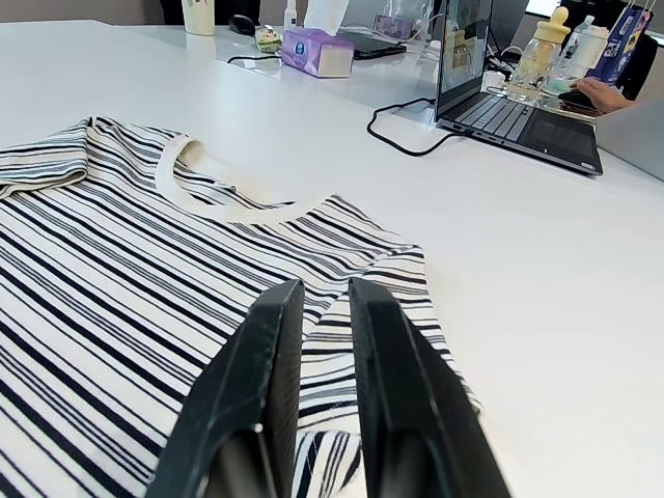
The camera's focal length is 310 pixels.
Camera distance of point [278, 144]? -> 37.5 cm
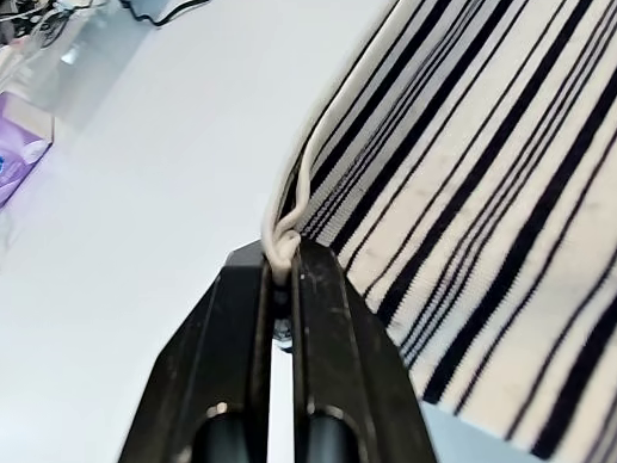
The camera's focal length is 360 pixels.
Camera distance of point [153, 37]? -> 45.4 cm
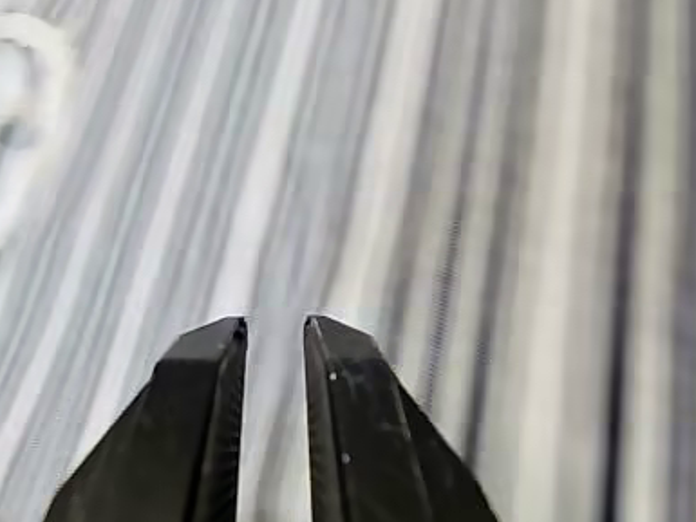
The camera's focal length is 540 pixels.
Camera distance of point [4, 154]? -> 29.4 cm
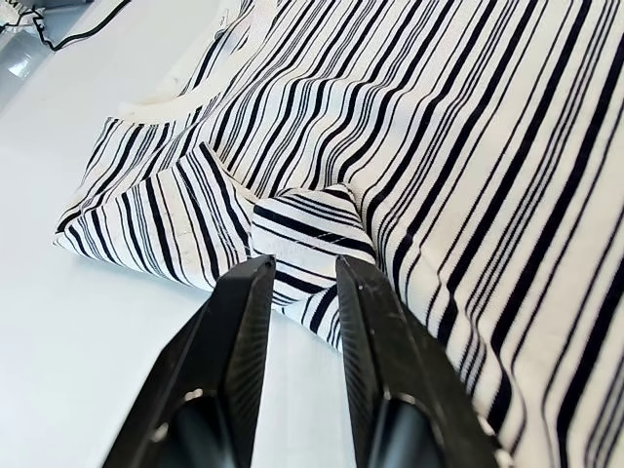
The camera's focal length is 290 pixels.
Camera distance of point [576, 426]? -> 8.0 cm
